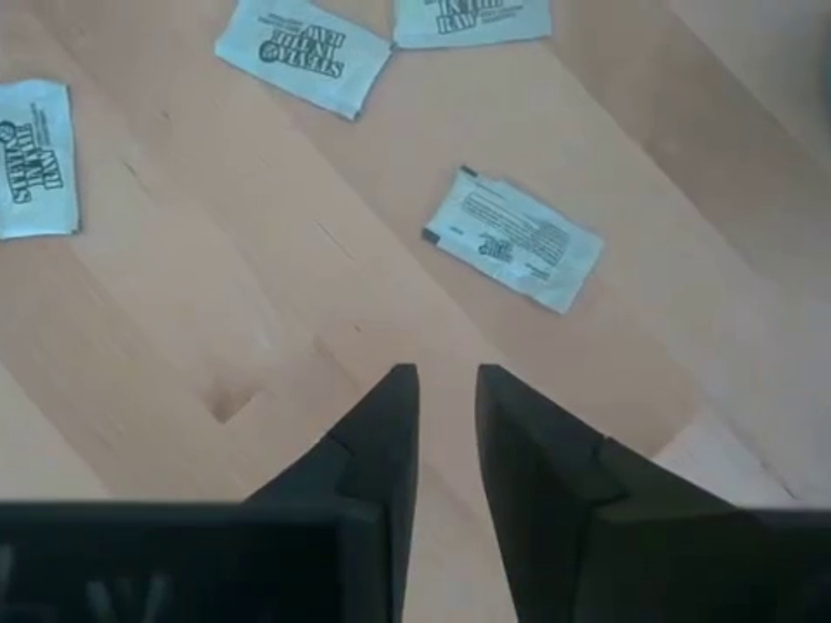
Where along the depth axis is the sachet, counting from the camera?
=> approximately 0.211 meters
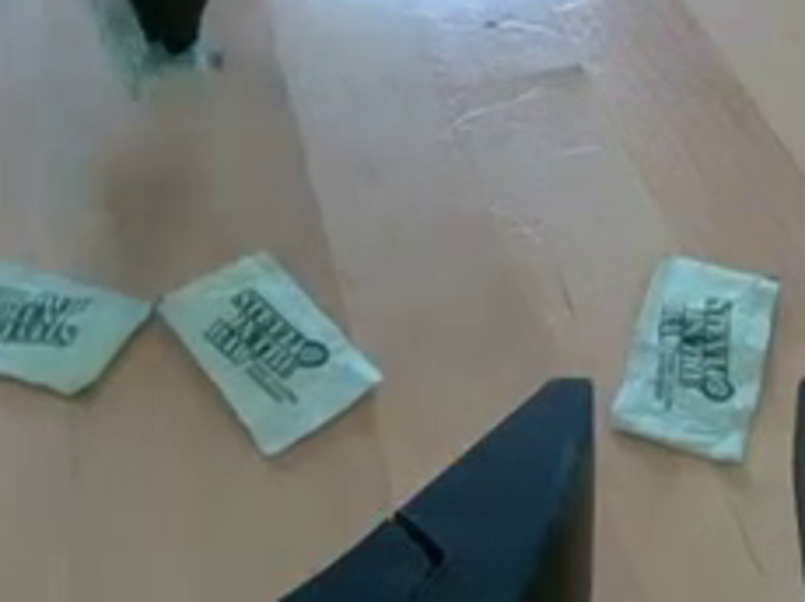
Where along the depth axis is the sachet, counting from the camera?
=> approximately 0.293 meters
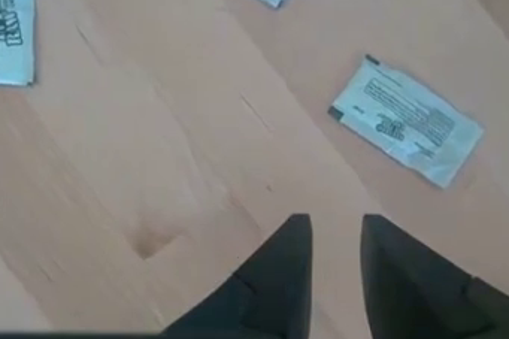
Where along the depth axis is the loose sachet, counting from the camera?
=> approximately 0.211 meters
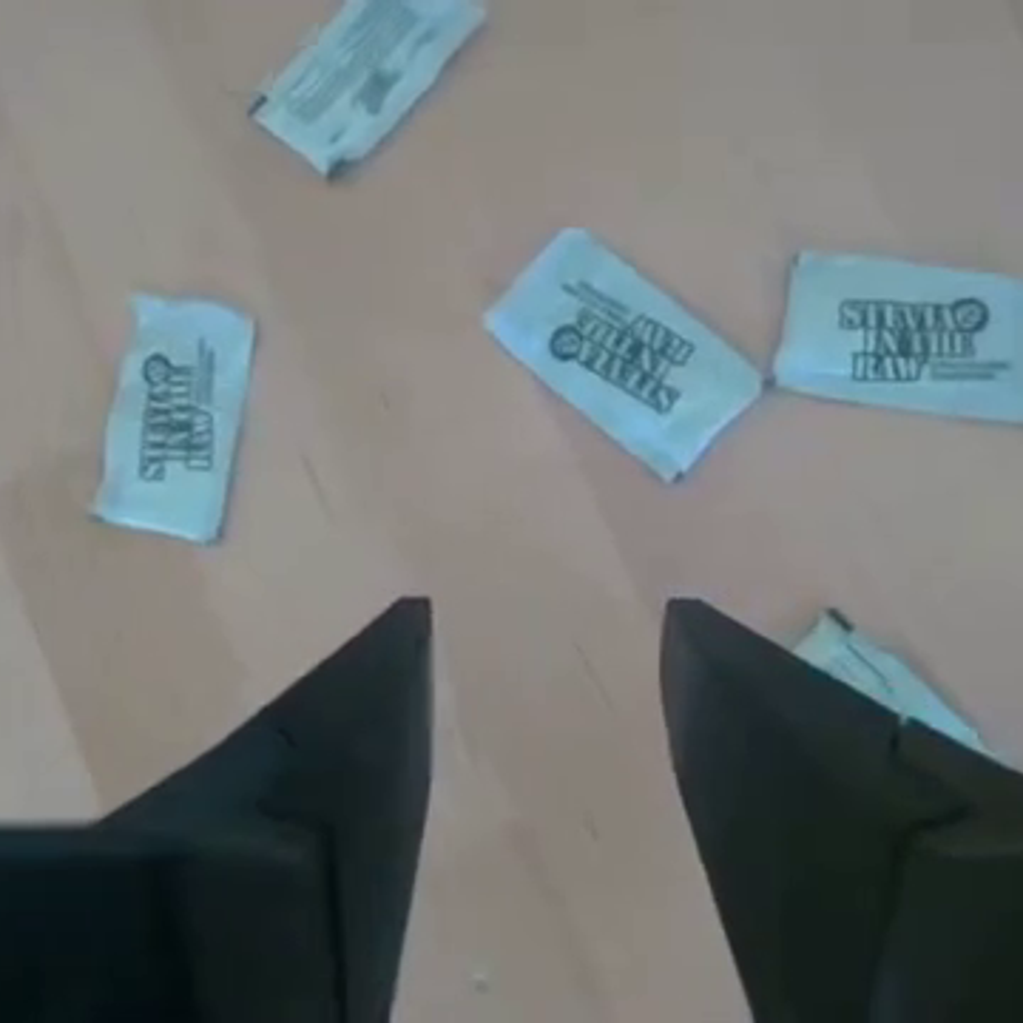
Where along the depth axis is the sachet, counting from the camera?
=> approximately 0.233 meters
